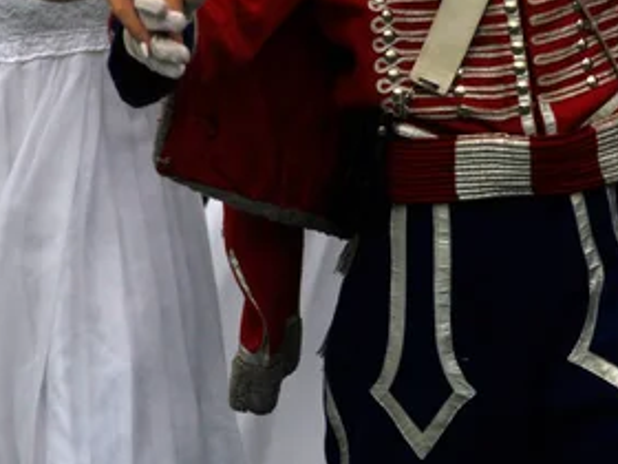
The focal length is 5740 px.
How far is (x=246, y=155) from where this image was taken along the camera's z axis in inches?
306

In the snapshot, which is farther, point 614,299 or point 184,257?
point 184,257

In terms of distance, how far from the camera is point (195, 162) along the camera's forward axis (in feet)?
25.4

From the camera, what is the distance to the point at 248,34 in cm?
733

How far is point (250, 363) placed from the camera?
328 inches

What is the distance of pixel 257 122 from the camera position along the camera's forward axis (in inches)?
307

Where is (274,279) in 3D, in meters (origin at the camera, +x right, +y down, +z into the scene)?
(-0.05, 0.07, 8.19)

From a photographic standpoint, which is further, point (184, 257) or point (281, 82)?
point (184, 257)

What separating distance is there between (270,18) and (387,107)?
26 cm

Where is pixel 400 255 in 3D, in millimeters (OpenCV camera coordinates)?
(121, 31, 7573)

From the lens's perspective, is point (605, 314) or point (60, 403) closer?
point (605, 314)

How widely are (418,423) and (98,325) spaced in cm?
300

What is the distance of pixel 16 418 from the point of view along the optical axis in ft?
34.4

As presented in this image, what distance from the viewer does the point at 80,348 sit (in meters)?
10.4

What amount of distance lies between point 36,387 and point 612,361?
10.2ft

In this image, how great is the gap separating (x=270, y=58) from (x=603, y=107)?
0.48 metres

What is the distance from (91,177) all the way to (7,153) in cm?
28

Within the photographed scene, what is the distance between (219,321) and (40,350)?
539 millimetres

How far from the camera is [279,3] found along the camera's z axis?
7409 millimetres

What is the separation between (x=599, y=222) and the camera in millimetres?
7553

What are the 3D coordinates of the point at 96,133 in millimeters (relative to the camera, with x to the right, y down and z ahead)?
(-394, -182, 10611)
